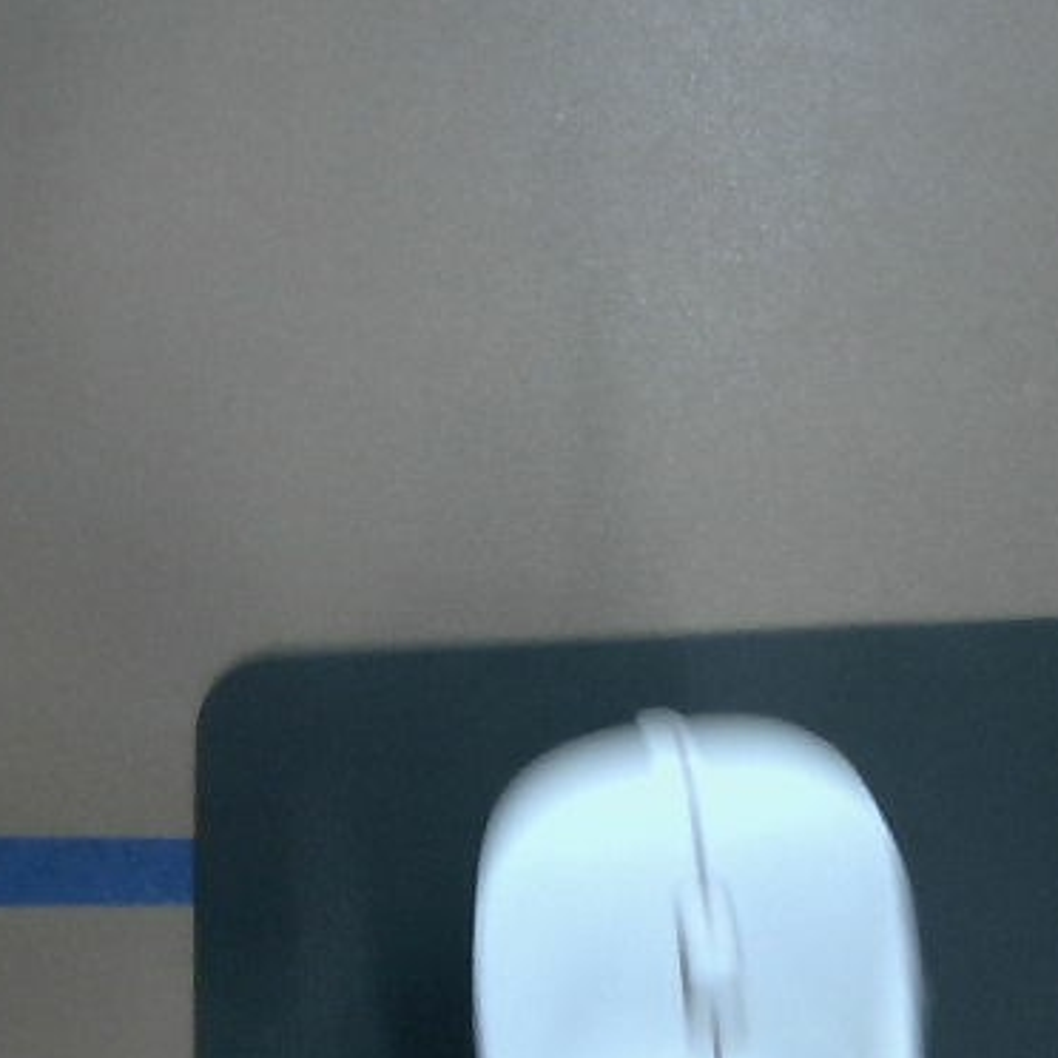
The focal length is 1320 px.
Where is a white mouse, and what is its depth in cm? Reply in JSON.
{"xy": [698, 988], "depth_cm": 15.3}
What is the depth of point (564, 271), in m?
0.24
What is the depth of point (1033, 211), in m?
0.26
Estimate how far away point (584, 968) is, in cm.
15.7
